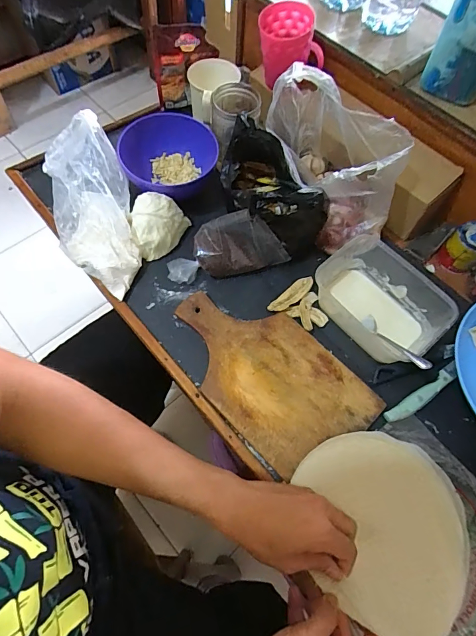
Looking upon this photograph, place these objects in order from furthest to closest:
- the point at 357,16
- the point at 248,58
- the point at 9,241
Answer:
the point at 9,241
the point at 248,58
the point at 357,16

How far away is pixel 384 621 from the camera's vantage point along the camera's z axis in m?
0.373

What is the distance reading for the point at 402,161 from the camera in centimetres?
49.7

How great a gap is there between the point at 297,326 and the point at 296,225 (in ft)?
0.468

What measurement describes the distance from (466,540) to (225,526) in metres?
0.294

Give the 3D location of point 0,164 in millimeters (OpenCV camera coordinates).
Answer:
(-900, -579, 1456)

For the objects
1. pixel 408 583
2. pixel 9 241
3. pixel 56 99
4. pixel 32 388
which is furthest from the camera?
pixel 56 99

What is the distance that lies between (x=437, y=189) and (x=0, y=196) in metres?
1.475

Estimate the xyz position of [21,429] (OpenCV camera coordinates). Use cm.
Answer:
(-18.2, 9.4, 32.3)

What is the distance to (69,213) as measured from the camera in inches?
22.56

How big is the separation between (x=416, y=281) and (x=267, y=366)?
9.35 inches

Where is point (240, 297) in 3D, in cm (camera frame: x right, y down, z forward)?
(0.3, -3.1, 57.8)

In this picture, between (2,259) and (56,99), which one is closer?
(2,259)

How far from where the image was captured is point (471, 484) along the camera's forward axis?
1.552 feet

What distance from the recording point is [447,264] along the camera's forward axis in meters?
0.601

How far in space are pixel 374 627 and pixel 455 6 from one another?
0.690 metres

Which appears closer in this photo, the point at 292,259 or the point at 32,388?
the point at 32,388

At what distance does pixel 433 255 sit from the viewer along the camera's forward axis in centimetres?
60.9

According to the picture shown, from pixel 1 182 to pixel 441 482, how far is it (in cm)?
164.5

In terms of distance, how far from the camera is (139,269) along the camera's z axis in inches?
22.66

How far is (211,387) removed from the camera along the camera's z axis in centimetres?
50.9

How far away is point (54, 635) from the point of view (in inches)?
10.79

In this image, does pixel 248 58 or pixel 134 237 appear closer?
pixel 134 237
